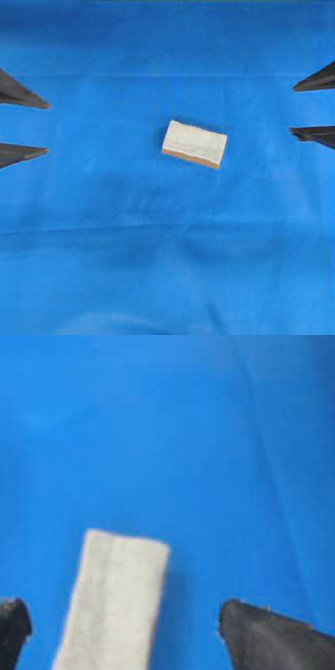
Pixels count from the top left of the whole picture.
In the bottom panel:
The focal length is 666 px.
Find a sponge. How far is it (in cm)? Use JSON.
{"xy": [111, 614], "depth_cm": 41.2}
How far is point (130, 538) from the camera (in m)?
0.44
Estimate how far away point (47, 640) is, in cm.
43.1
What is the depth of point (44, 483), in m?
0.50
